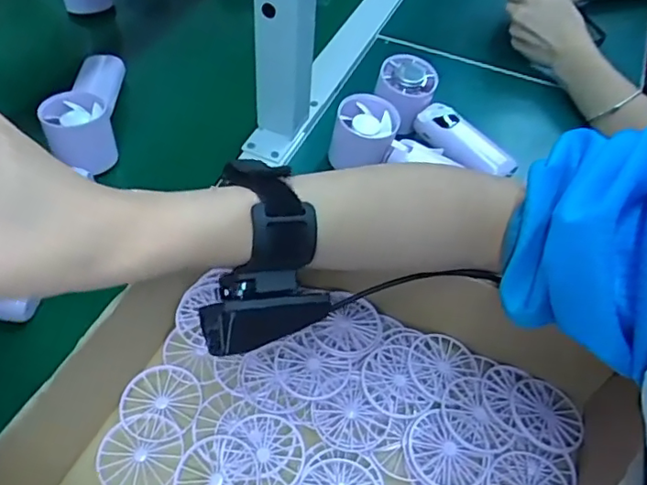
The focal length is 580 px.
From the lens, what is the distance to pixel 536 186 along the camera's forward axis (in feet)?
1.008

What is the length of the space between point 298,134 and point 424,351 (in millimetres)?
250

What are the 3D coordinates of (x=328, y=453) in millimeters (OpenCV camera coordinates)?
(3, 130, 354)

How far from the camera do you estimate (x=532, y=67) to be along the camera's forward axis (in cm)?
64.2

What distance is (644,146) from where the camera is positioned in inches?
11.69

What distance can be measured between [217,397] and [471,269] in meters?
0.182

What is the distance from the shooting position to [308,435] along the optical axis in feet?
1.198

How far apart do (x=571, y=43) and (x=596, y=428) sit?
0.437 metres

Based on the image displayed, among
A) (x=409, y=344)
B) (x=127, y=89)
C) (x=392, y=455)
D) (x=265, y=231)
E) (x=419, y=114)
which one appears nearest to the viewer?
(x=265, y=231)

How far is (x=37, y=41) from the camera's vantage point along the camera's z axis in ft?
2.237

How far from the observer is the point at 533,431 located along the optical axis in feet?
1.199

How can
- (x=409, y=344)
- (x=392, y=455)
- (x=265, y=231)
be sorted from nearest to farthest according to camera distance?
(x=265, y=231), (x=392, y=455), (x=409, y=344)

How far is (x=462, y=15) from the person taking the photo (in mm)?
694

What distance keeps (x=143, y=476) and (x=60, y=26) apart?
22.00 inches

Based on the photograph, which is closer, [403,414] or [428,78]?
[403,414]

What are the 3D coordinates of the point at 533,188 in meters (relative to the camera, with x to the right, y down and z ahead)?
(0.112, -0.029, 0.308)

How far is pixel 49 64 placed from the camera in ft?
2.256

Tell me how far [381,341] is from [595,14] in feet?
1.879

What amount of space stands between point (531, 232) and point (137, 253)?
198mm

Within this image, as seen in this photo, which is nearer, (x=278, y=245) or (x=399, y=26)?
(x=278, y=245)

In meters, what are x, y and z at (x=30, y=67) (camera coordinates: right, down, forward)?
(-0.345, -0.207, 0.679)

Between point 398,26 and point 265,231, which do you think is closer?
point 265,231

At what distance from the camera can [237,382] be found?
0.379 m
